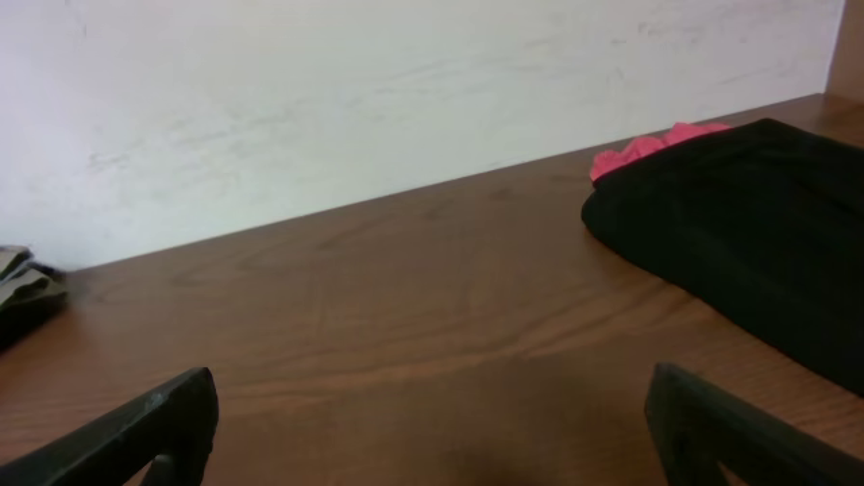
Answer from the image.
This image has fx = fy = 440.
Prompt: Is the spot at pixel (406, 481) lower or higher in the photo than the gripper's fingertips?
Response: The spot at pixel (406, 481) is lower in the photo.

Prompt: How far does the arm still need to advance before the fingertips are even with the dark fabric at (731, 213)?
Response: Something like 27.4 cm.

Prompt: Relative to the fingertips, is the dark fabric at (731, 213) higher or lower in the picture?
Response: In the picture, the dark fabric at (731, 213) appears higher than the fingertips.

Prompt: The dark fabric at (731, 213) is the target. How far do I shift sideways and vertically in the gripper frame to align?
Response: It's 25.5 cm right and 6.1 cm down.

